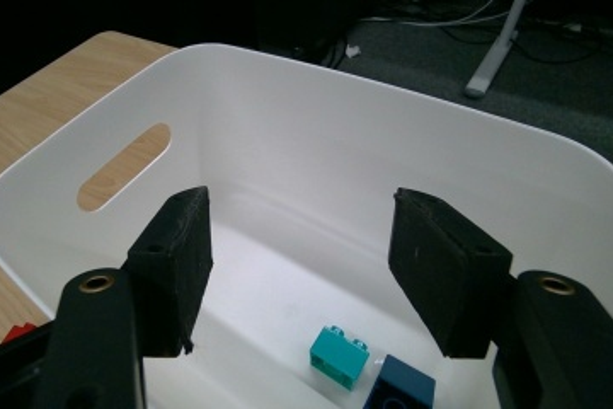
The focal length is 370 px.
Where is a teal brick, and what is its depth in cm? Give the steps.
Position in the image: (338, 353)
Endpoints: (313, 342), (362, 370)
Size in the image = √((362 − 313)² + (370 − 342)²) = 56 px
True size ≈ 3.3 cm
Distance from the camera = focal length × true size ÷ size in the image = 370 × 3.3 ÷ 56 = 21.8 cm
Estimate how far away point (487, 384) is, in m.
0.217
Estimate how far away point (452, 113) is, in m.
0.187
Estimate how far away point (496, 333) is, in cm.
7.4
